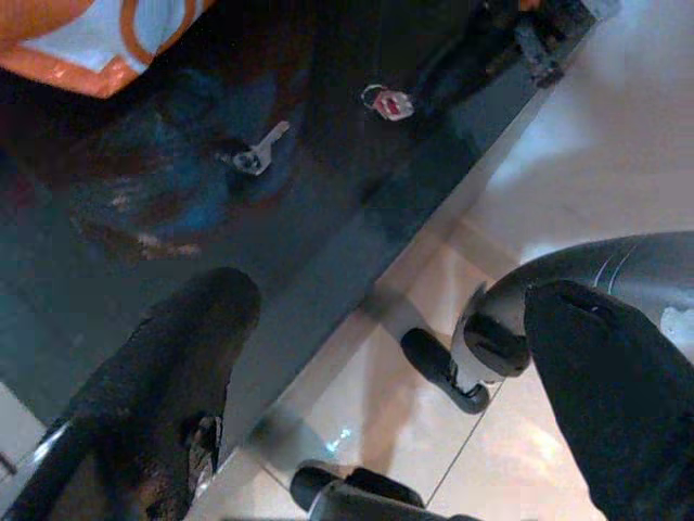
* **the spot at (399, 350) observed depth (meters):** 0.831
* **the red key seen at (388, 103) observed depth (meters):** 0.299
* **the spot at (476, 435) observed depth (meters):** 0.790
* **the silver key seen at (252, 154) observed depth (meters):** 0.276
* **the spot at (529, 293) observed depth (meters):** 0.104
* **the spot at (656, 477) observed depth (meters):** 0.061
